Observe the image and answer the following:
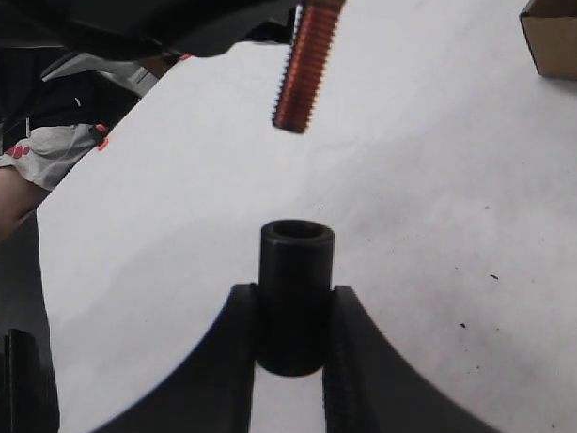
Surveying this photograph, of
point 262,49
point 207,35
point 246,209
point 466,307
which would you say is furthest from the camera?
point 262,49

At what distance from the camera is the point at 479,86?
0.996 ft

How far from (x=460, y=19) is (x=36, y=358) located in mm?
481

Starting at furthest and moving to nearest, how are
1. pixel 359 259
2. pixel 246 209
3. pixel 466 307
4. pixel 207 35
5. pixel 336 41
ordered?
1. pixel 336 41
2. pixel 246 209
3. pixel 359 259
4. pixel 466 307
5. pixel 207 35

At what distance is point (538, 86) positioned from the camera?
277 mm

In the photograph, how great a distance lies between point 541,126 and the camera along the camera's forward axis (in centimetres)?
26.3

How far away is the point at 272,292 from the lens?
11.2cm

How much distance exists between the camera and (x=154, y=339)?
0.365m

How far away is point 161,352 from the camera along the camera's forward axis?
353 millimetres

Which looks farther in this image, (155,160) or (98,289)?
(155,160)

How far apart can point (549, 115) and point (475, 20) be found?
11.5cm

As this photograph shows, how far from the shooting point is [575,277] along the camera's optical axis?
0.705 ft

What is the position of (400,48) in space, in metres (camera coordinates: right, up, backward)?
(0.092, 0.138, -0.371)

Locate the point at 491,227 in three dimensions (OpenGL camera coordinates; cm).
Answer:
(11.1, -0.6, -25.0)

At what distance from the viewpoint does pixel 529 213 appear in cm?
24.2

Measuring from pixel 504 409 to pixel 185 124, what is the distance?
42.7cm

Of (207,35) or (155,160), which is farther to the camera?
(155,160)

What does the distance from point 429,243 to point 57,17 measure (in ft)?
0.710

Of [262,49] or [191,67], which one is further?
[191,67]

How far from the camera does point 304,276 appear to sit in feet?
0.356

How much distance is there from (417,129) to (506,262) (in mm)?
118

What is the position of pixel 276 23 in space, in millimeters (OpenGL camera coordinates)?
(-5, 76, -178)

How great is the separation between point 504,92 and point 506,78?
1.2cm
